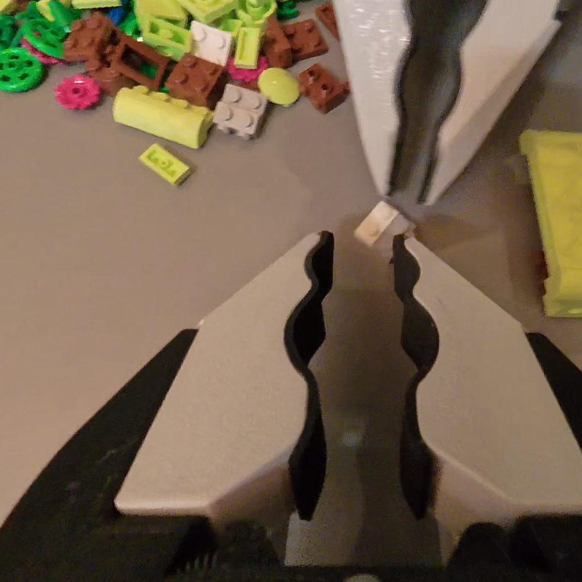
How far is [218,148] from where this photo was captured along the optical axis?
0.603 ft

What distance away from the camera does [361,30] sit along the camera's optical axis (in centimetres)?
13.3

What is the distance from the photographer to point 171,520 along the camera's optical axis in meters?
0.066

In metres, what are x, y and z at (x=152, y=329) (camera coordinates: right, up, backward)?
(-0.044, -0.013, -0.165)

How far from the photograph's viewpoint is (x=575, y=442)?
2.61 inches

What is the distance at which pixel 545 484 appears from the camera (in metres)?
0.062

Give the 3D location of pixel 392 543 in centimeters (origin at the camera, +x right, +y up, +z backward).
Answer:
(3.2, -7.7, -14.0)

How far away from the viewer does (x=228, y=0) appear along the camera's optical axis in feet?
0.598

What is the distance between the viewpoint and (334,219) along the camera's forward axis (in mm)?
173

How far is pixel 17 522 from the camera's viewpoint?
0.069 m

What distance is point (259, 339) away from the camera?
3.75 inches

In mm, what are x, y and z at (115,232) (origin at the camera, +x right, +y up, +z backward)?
(-59, 21, -176)
